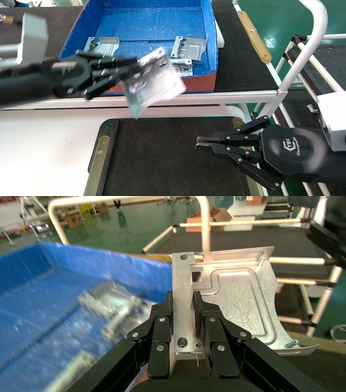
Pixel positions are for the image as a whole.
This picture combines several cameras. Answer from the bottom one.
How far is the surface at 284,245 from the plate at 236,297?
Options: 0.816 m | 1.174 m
1.174 m
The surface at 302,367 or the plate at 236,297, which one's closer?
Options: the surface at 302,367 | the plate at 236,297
the plate at 236,297
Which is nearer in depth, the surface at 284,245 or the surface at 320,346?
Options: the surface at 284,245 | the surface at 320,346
the surface at 320,346
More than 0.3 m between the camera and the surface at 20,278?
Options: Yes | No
Yes
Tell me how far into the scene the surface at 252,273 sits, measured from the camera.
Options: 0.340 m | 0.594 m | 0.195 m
0.195 m
